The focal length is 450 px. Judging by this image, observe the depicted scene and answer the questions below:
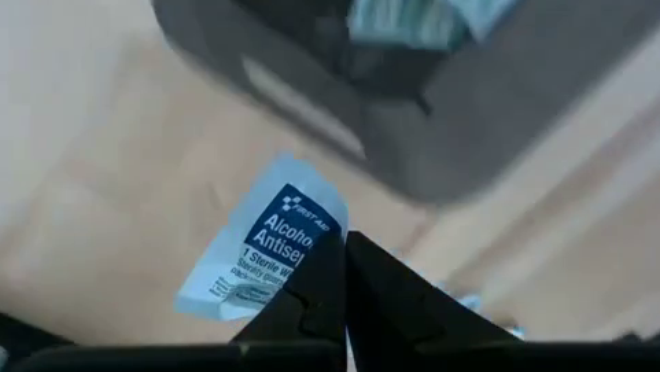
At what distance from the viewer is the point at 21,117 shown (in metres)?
0.21

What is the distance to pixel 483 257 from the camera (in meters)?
0.30

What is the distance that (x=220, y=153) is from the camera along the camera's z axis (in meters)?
0.24

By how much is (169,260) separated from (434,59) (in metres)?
0.19

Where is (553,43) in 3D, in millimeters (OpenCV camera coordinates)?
(113, -73, 231)

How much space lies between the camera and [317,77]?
0.22m

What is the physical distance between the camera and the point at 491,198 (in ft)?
0.92

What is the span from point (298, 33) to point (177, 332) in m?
0.22

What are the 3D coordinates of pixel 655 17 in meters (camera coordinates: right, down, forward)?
(0.163, -0.085, 0.231)

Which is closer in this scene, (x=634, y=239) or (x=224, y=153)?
(x=224, y=153)

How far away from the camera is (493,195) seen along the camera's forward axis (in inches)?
10.94

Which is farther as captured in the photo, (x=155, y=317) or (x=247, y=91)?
(x=155, y=317)

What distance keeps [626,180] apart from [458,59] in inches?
5.64

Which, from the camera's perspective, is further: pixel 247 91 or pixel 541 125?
pixel 541 125

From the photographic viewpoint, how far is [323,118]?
0.24m

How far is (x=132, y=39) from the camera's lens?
200mm

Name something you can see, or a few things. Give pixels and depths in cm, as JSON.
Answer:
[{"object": "white alcohol sachet", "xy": [265, 251], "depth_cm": 10.7}]

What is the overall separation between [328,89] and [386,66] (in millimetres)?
31
